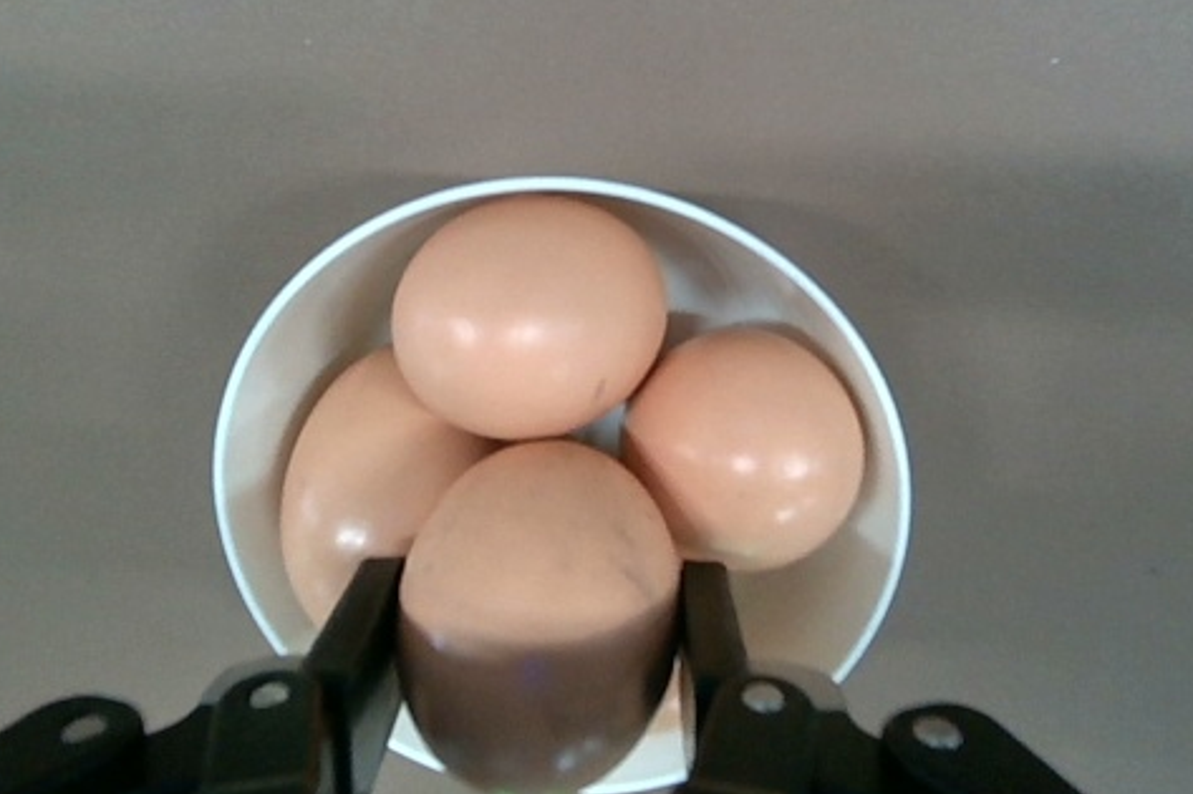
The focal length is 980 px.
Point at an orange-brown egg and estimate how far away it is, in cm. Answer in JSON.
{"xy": [742, 432], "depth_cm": 15.9}
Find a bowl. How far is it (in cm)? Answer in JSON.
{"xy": [815, 611], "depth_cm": 17.7}
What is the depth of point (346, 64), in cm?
19.2
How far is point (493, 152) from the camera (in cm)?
19.6
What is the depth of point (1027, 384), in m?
0.205
